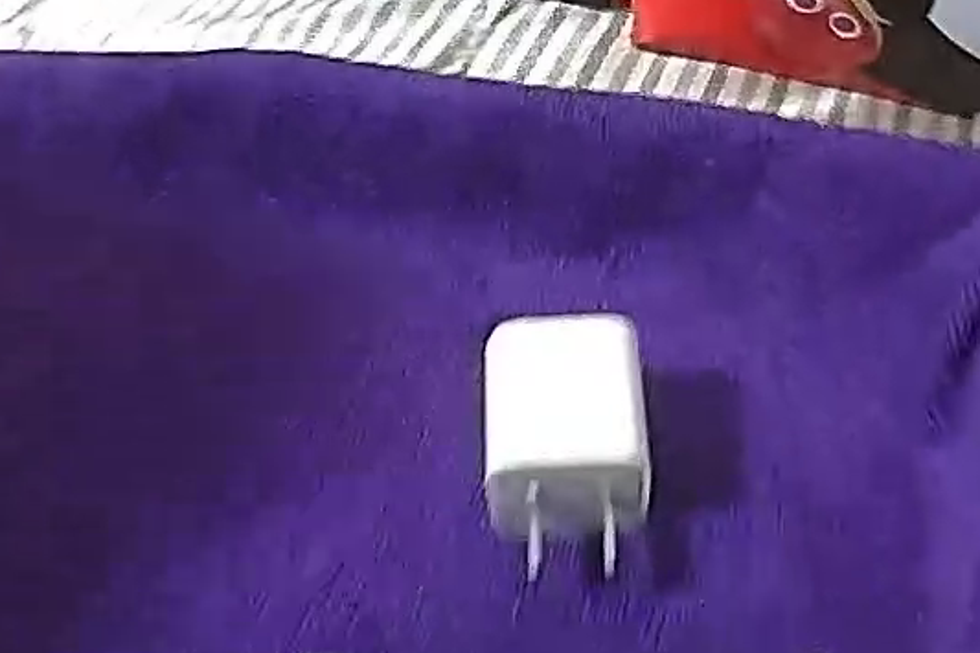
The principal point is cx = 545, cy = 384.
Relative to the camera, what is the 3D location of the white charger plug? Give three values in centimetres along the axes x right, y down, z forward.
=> -0.1, 0.4, 18.8
